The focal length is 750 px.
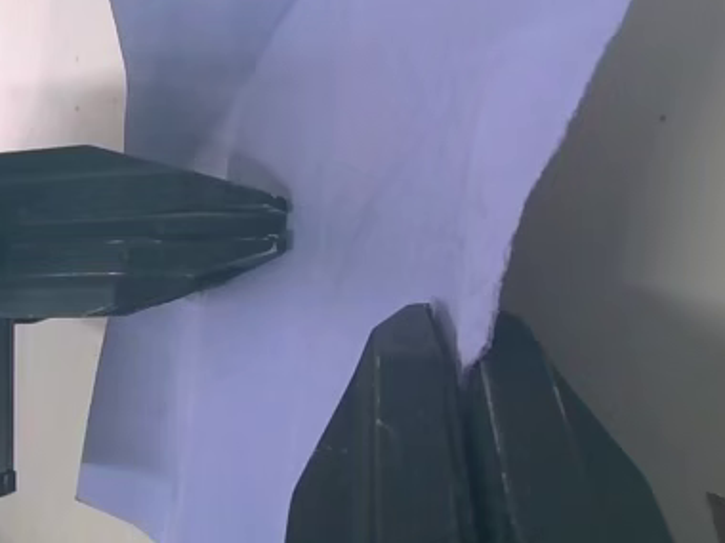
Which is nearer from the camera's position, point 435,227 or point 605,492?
point 605,492

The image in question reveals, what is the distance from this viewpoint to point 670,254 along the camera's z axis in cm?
8.6

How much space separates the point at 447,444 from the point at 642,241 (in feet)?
0.13

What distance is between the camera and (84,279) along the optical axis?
0.475 ft

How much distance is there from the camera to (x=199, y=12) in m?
0.16

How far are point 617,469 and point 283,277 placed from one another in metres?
0.09

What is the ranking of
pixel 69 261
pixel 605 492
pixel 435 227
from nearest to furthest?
pixel 605 492 < pixel 435 227 < pixel 69 261

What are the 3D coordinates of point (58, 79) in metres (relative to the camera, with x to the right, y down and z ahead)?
(-0.105, -0.067, 0.256)

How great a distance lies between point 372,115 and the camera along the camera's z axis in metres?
0.12

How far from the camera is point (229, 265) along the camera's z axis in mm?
140

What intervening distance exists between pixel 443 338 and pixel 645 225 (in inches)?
1.16

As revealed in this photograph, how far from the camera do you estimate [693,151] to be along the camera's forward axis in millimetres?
84

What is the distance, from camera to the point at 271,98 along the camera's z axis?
147 millimetres

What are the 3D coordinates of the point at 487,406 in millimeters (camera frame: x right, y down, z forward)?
(12, 12, 69)

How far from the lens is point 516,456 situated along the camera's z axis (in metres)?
0.06

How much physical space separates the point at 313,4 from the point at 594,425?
0.10m

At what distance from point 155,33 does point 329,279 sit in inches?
2.98

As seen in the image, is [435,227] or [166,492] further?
[166,492]

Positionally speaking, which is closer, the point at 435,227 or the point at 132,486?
the point at 435,227

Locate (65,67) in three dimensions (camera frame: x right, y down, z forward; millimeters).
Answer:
(-101, -70, 252)

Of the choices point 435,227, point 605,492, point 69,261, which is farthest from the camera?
point 69,261

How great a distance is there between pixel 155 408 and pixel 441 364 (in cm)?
11.7

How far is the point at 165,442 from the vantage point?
17.0cm
